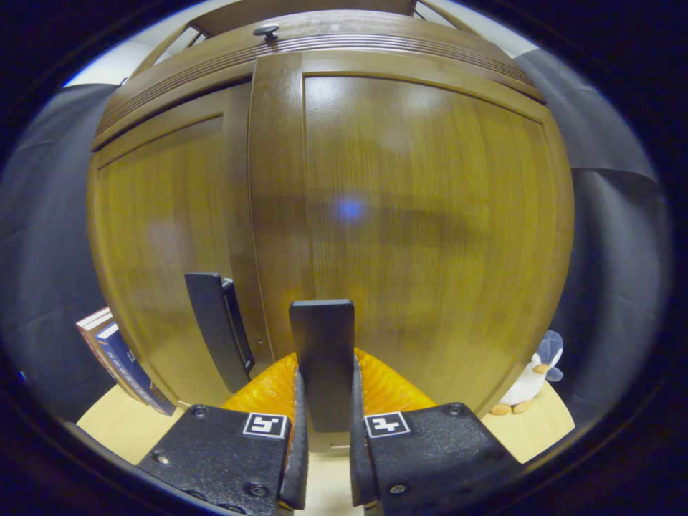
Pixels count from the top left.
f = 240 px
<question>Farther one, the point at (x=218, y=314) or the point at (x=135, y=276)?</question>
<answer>The point at (x=135, y=276)</answer>
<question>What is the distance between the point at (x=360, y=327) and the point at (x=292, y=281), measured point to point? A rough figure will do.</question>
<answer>About 7 cm</answer>
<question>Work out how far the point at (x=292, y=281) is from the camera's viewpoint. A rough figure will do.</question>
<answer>About 16 cm</answer>
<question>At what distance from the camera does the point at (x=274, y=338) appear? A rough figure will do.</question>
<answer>About 18 cm</answer>
